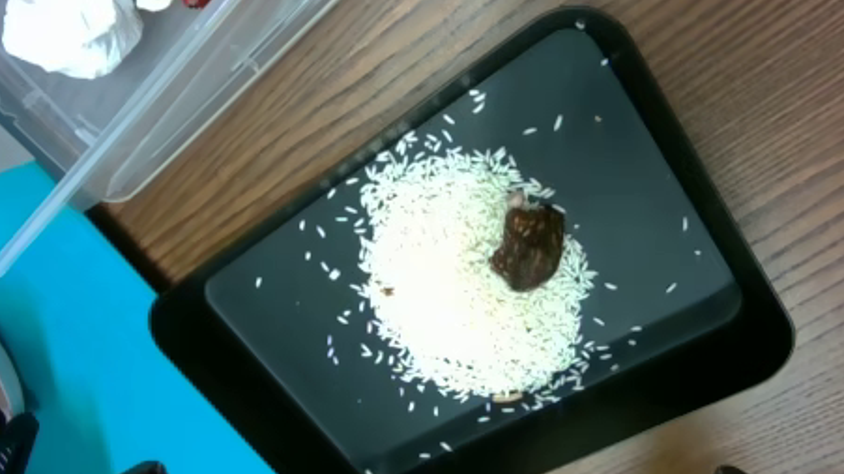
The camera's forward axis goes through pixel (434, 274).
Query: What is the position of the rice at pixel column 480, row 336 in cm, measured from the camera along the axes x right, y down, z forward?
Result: (2.5, 3.3, 33.0)
